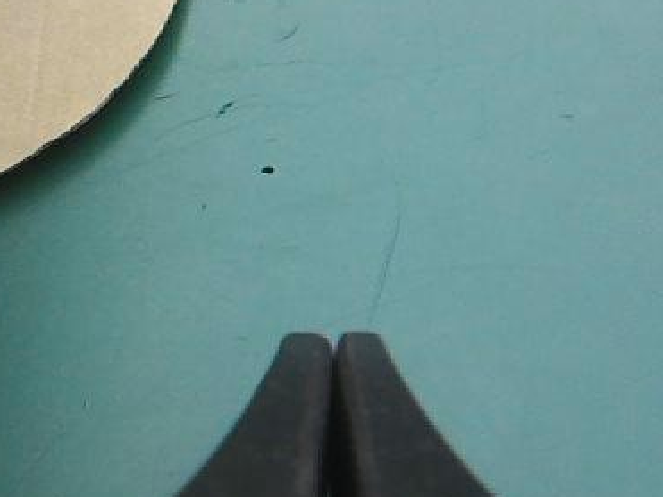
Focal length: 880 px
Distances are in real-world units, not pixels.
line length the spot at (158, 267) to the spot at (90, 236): 2 cm
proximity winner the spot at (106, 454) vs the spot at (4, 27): the spot at (106, 454)
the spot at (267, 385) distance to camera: 10 cm
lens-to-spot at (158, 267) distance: 24 cm
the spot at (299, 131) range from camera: 26 cm
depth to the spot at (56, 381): 23 cm
